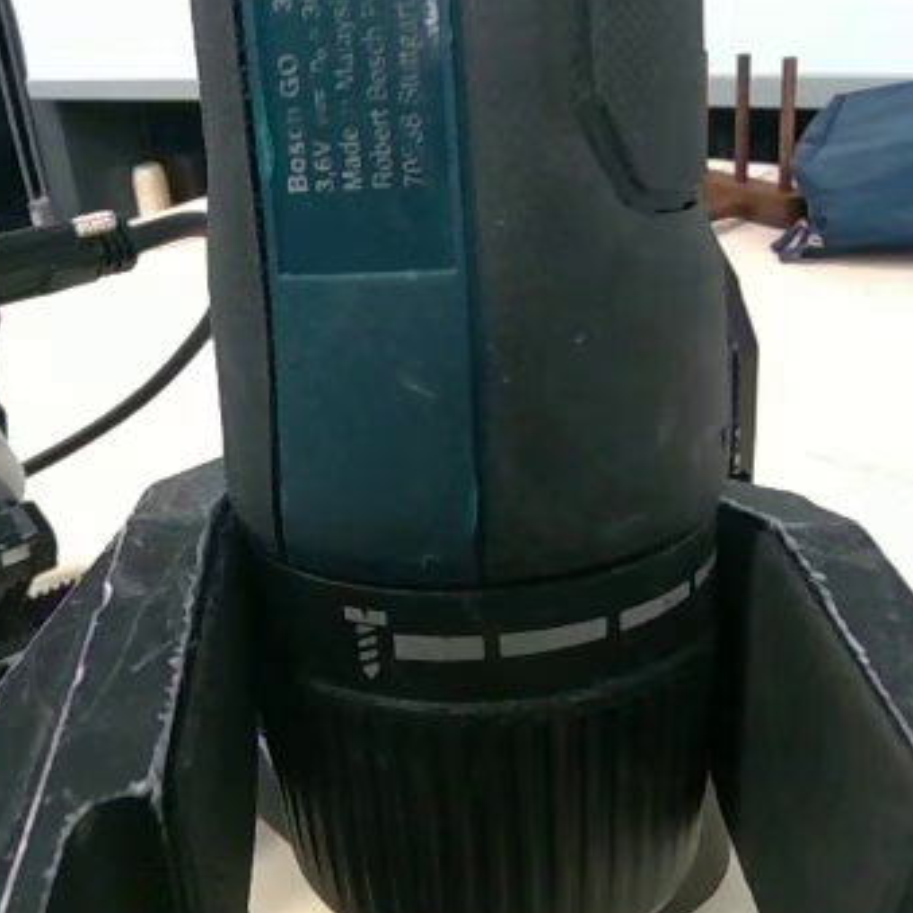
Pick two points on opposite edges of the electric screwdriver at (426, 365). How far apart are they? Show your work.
Physical size: about 3.6 cm
Endpoints: (221, 377), (726, 349)
Apparent size = sqrt((726 - 221)^2 + (377 - 349)^2) = 506 px
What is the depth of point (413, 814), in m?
0.08
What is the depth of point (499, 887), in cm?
7.7
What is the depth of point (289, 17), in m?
0.07
